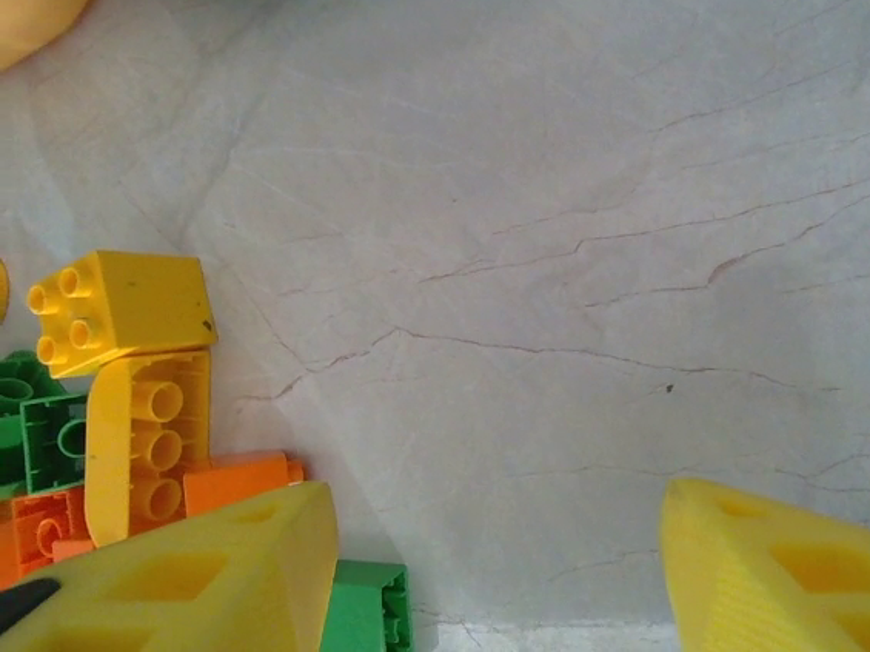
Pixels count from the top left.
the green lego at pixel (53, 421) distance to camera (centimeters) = 20.8
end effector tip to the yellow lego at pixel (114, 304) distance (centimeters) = 14.5
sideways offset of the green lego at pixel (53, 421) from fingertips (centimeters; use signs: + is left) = 15.2
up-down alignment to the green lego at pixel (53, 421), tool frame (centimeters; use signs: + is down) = 6.2
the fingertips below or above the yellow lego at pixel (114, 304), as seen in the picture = below
